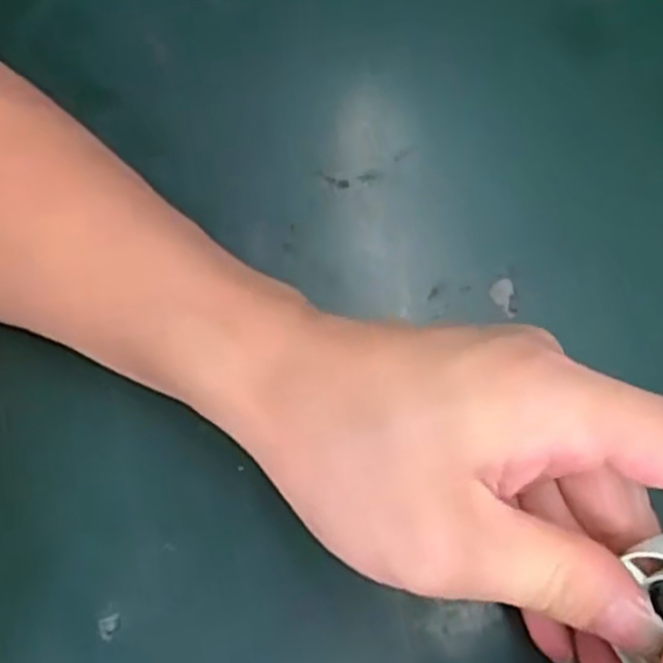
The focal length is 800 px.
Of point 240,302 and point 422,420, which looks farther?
point 240,302

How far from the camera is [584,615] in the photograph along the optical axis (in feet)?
0.667

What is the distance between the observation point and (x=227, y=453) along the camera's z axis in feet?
0.962

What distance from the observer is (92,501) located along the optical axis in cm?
29.9

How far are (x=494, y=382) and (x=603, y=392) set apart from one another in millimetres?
28

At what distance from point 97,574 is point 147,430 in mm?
51

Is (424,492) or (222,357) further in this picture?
(222,357)

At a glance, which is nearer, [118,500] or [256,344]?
[256,344]

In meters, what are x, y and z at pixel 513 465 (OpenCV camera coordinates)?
(0.044, 0.032, 0.194)

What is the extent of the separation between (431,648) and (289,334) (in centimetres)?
13.5

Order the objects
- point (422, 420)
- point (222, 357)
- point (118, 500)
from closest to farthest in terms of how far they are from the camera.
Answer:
point (422, 420)
point (222, 357)
point (118, 500)

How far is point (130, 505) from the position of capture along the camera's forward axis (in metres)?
0.298

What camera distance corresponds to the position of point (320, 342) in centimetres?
20.8

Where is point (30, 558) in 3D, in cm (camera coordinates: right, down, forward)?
(-10.3, 7.7, 30.0)

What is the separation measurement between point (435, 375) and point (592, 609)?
0.232 feet

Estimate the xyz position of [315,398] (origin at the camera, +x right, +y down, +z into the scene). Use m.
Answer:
(-0.003, 0.016, 0.200)

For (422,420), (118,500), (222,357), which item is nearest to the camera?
(422,420)

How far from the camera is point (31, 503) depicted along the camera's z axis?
0.986ft

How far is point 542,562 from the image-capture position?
0.649 feet

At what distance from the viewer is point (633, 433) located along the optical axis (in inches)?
7.49

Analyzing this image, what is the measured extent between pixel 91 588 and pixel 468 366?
0.569ft

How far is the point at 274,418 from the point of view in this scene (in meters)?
0.204

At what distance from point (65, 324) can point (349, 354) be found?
10.2cm
